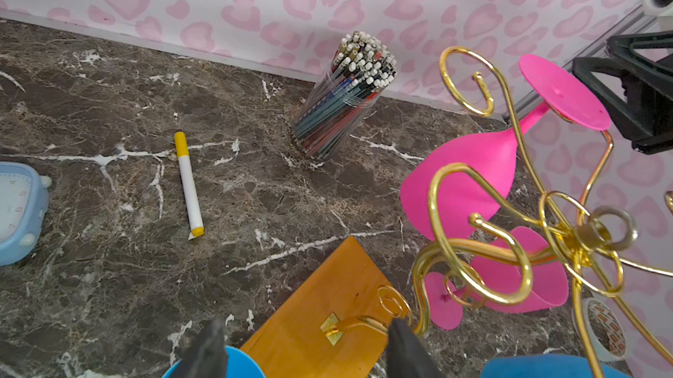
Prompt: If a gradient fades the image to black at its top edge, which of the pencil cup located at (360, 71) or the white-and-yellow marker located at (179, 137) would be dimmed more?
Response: The pencil cup.

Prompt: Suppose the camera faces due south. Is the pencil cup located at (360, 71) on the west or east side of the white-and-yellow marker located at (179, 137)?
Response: West.

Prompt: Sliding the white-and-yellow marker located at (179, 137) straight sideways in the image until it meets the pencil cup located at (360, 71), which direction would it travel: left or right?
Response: Right.

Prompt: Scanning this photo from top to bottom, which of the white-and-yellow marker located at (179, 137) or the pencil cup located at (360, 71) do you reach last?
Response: The white-and-yellow marker.

